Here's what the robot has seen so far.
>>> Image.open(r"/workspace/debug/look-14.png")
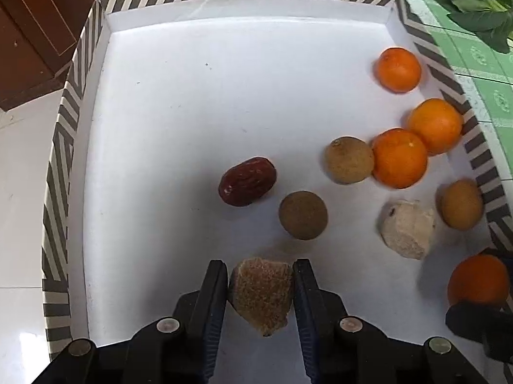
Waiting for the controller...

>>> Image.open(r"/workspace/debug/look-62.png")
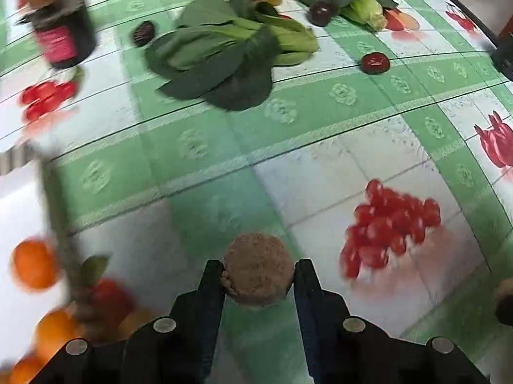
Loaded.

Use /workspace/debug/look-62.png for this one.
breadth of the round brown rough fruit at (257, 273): 2.7cm
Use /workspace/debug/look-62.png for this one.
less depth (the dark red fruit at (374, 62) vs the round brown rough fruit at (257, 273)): the round brown rough fruit
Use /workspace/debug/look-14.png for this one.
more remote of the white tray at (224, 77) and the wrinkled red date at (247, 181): the white tray
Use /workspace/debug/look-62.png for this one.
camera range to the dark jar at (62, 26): 17.5cm
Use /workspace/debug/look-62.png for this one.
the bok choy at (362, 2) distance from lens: 25.1cm
